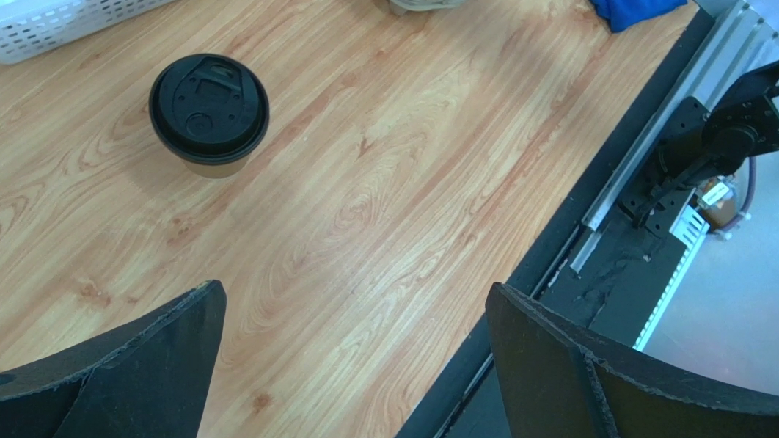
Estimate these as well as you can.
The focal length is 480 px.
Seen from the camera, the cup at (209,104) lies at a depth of 35.2 centimeters.
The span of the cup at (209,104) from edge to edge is 8.4 centimeters.
